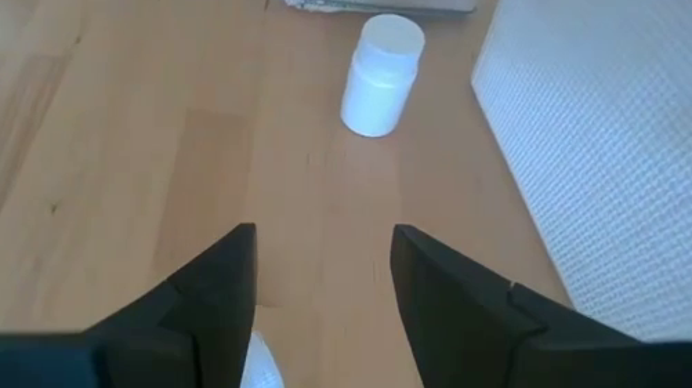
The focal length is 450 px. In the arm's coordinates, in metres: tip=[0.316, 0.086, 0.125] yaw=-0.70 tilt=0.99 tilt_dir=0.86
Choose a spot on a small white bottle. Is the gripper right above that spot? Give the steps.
Small white bottle: pixel (387, 54)
Going straight down, the gripper lands at: (301, 379)
Error right in the image ≈ 0.046 m
Error up in the image ≈ 0.149 m
Image right, in the arm's axes = (cos(yaw), sin(yaw)) = (cos(-0.70), sin(-0.70)) = (0.765, -0.644)
Image up, in the arm's axes = (-sin(yaw), cos(yaw)) = (0.644, 0.765)
Move = error right × image right + error up × image up = 0.046 × (0.765, -0.644) + 0.149 × (0.644, 0.765) = (0.131, 0.084) m
New position = tip + move = (0.316, 0.086) + (0.131, 0.084) = (0.447, 0.170) m
Distance to move = √(0.131² + 0.084²) = 0.156 m
Lined up (within 0.02 m)? 0.156 ≥ 0.02, so no
